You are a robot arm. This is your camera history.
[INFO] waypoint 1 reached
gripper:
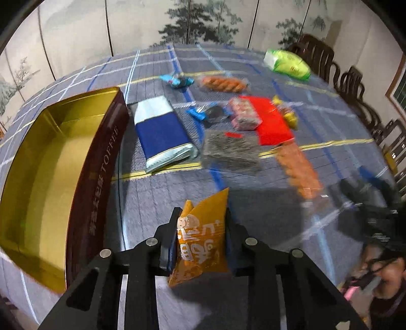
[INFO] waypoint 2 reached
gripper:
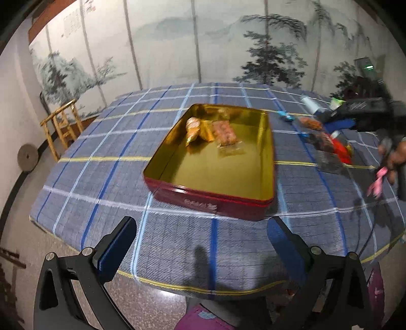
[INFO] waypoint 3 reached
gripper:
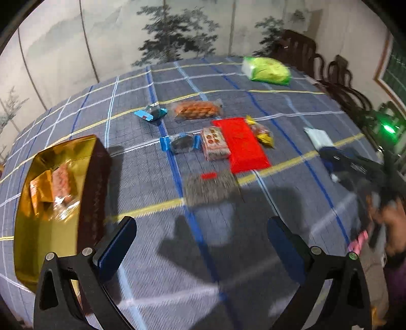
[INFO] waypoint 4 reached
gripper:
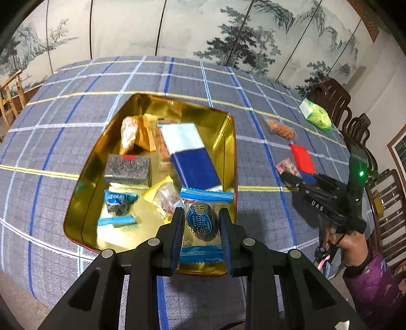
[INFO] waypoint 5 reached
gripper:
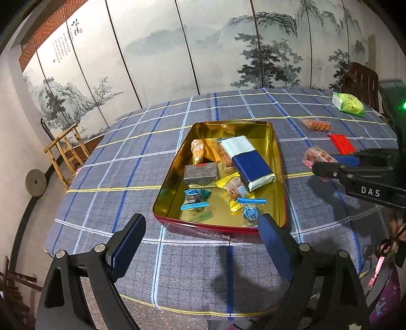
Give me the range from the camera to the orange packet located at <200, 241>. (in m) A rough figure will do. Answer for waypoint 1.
around 0.08 m
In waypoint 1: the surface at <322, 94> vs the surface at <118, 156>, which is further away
the surface at <322, 94>
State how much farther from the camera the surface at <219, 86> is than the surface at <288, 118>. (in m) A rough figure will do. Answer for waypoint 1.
around 0.03 m
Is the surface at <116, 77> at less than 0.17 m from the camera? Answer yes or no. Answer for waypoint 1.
no
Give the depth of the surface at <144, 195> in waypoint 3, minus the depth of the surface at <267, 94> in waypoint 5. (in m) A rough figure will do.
-0.34 m
